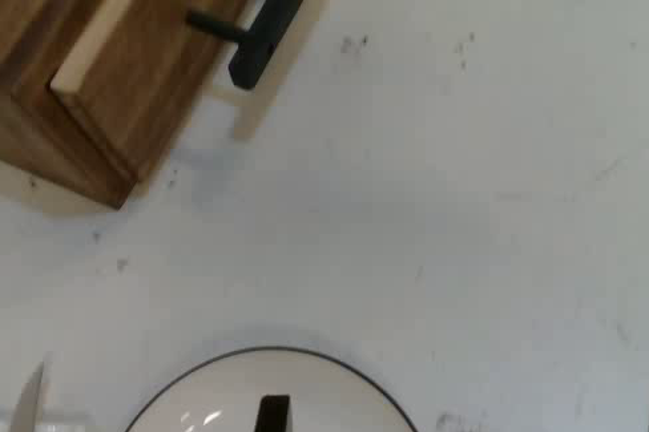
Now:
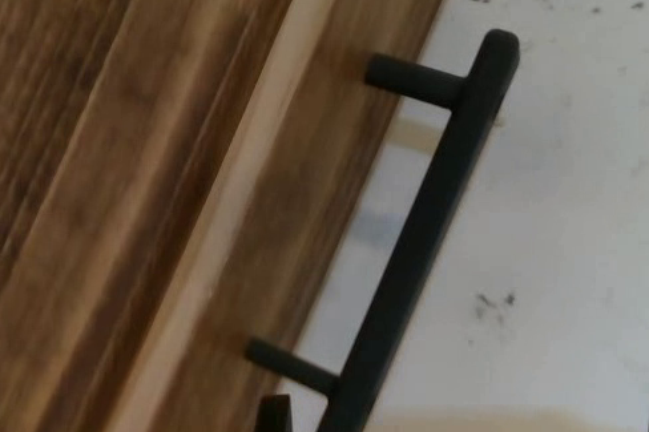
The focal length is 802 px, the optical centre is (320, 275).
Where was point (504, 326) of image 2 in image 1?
[359, 57]
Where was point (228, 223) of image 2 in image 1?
out of view
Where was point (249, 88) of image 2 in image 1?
out of view
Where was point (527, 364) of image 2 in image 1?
[372, 77]
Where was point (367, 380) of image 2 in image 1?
[270, 27]
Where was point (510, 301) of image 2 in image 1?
[364, 41]
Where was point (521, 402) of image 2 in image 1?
[367, 99]
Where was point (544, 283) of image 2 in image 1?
[388, 30]
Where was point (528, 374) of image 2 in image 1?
[373, 83]
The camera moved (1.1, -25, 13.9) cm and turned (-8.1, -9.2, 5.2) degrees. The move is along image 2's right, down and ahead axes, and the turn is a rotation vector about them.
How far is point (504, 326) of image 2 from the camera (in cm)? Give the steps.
Match in image 1: (359, 57)
Lens distortion: small
Without the rotation = (359, 57) rotated by (8.1, 9.2, -5.2) degrees = (469, -85)
Shift in y = -85 − 326 = -411 px
Pixels from centre = -85 − 275 = -360 px
Depth = (focal length × move down − pixels from centre × move ahead) ÷ shift = (802 × (-25) − (-360) × 13.9) ÷ (-411) = (-20050 − (-5004)) ÷ (-411) = -15046 ÷ (-411) = 36.6 cm
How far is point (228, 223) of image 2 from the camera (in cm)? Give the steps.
Match in image 1: out of view, so can't triangulate
Depth ≈ 28.8 cm
